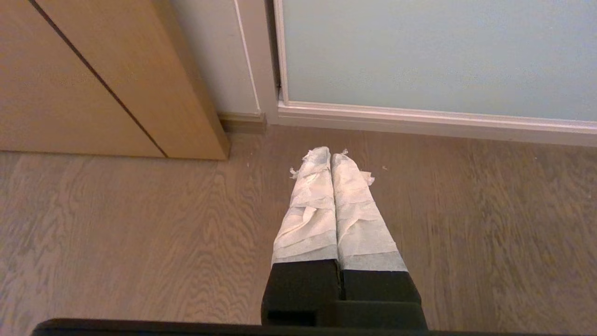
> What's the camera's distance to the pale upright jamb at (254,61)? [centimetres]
64.5 centimetres
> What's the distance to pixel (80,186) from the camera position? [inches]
30.8 inches
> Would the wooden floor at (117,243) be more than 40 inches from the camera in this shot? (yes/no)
no
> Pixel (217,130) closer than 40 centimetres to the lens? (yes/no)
no
